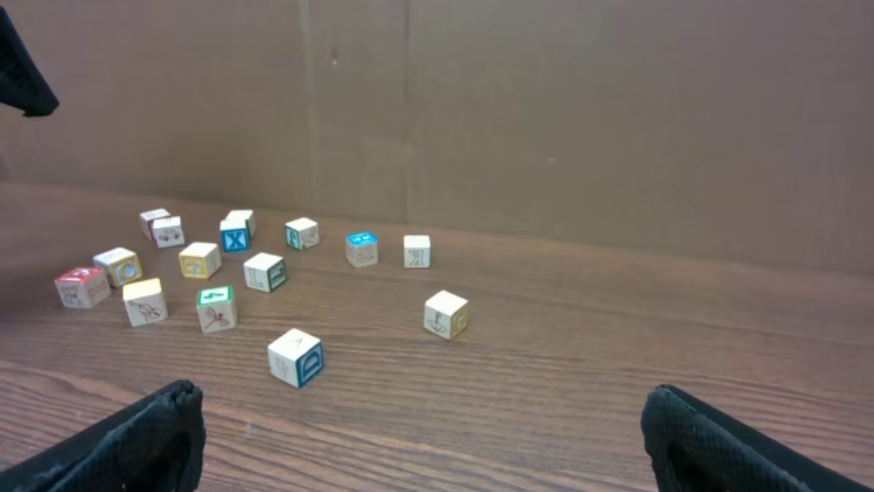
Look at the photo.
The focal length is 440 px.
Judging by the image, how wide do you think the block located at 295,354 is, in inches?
1.8in.

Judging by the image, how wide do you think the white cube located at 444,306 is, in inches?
1.5in.

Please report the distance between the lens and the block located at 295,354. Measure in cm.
34.1cm.

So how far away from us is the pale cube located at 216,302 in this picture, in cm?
40.1cm.

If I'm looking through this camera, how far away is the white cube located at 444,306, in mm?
406mm.

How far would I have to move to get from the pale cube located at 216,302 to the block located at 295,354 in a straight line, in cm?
11.4cm.

